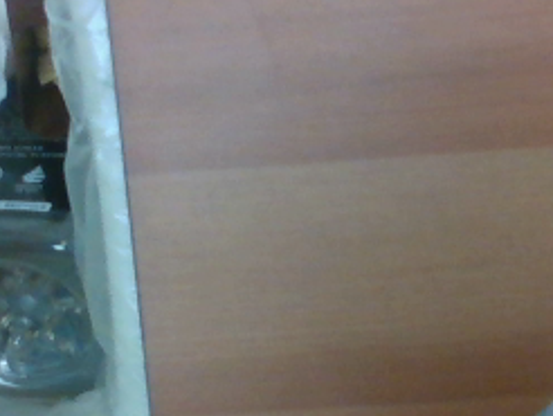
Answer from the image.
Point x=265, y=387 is 0.0 centimeters above the floor.
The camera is 23.0 centimeters above the floor.
